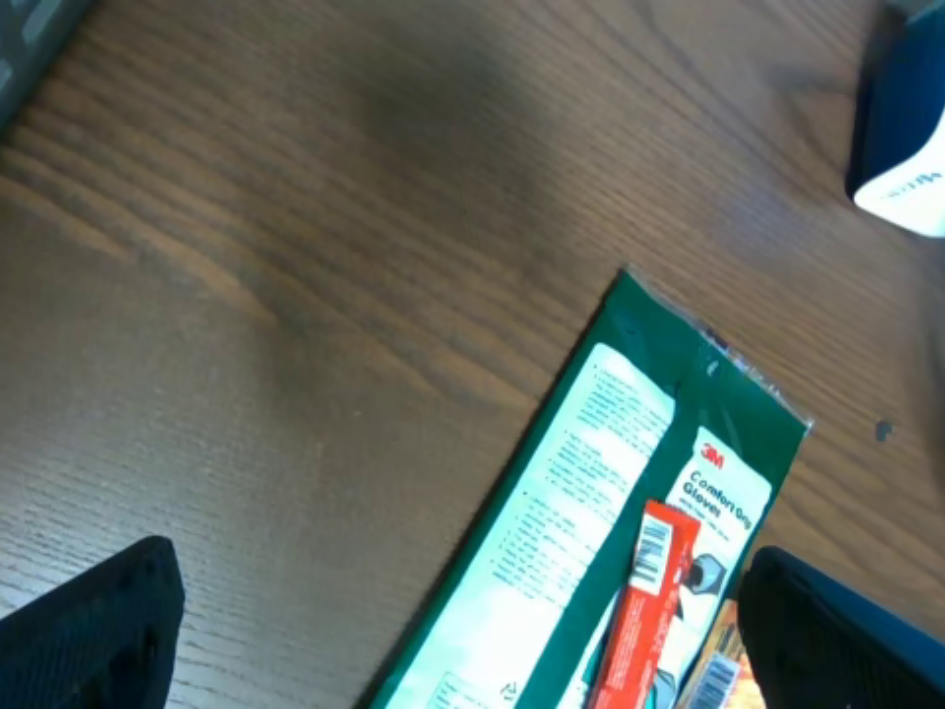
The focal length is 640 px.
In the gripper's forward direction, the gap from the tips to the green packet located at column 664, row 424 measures 19.4 centimeters.
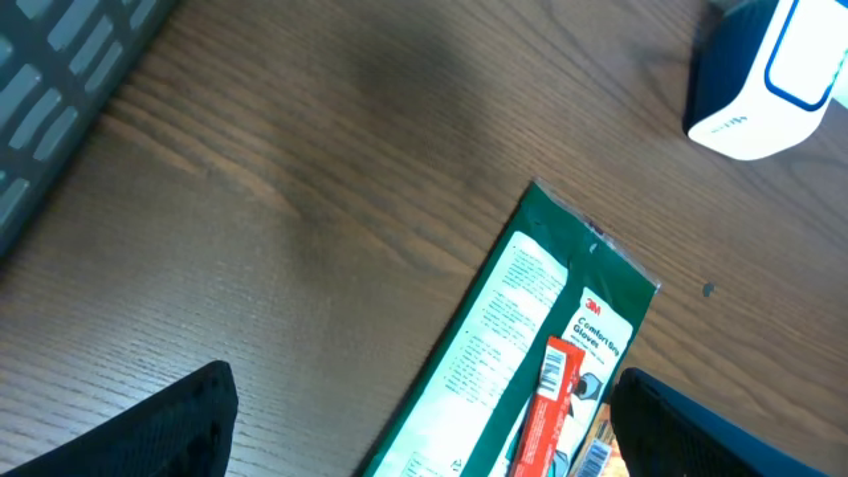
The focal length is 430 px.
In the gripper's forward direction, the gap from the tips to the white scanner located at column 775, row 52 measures 29.3 centimeters.
